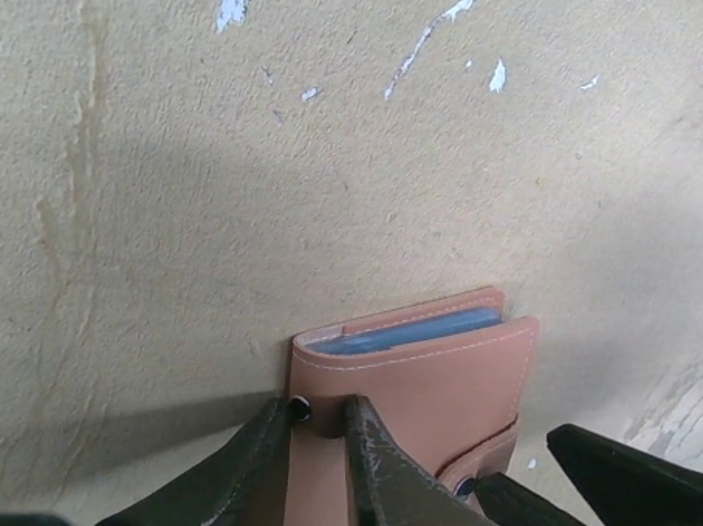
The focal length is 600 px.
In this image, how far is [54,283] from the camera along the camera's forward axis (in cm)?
11.0

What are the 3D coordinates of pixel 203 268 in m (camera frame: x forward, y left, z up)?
(0.126, 0.031, -0.001)

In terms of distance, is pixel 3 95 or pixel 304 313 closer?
pixel 3 95

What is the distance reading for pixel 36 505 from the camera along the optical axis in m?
0.124

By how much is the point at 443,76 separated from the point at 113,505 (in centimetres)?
12.5

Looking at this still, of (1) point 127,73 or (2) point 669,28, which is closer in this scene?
(1) point 127,73

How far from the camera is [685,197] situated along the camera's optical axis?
0.228 metres

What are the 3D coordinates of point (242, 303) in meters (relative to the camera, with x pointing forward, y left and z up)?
(0.134, 0.024, -0.009)

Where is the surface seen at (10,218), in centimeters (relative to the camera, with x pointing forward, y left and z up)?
(10.2, 5.8, 0.7)

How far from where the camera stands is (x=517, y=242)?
0.181m

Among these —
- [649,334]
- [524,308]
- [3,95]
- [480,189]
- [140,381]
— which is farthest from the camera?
[649,334]

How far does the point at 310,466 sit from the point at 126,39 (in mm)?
105

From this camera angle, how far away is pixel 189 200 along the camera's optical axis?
0.118 metres

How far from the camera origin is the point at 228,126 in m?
0.117

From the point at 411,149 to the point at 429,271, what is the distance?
0.118 ft

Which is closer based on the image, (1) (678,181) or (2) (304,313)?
(2) (304,313)

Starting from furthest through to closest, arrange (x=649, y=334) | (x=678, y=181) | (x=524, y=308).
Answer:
(x=649, y=334) → (x=678, y=181) → (x=524, y=308)

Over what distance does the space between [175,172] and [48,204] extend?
0.075 ft

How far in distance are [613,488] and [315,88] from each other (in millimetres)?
148

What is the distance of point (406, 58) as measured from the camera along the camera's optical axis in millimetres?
134

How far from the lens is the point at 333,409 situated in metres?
0.144

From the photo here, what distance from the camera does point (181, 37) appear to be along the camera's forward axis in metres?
0.106
